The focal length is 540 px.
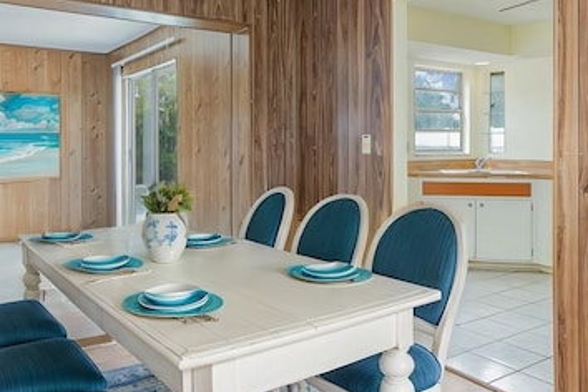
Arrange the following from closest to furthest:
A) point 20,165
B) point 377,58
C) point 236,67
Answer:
1. point 377,58
2. point 236,67
3. point 20,165

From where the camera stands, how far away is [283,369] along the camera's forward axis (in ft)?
4.39

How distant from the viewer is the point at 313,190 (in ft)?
12.8

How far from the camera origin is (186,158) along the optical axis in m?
4.71

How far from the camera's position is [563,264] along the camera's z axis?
95.8 inches

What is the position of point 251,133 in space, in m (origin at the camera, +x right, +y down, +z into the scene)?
(-0.30, -0.44, 3.77)

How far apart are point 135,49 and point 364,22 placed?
3.37 metres

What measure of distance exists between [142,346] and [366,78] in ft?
8.05

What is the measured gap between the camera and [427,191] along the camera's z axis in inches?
205

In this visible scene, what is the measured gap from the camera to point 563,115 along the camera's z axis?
92.9 inches

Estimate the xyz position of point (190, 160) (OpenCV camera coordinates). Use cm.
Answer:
(-90, -32, 465)

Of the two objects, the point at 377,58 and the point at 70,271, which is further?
the point at 377,58

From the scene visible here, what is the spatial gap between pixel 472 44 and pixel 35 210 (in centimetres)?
514

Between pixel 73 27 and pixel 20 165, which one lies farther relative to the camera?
pixel 20 165

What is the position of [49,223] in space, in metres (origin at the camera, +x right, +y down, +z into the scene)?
(-2.93, 0.31, 6.41)

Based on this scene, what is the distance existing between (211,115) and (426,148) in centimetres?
254

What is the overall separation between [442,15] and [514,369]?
3112 mm

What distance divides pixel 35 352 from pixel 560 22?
2.42 meters

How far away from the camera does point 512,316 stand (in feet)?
12.8

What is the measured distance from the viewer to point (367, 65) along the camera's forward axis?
335 centimetres

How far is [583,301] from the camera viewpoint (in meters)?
2.37

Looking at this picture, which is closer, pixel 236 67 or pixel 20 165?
pixel 236 67

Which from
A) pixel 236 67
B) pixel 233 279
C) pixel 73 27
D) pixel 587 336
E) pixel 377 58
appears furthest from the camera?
pixel 73 27
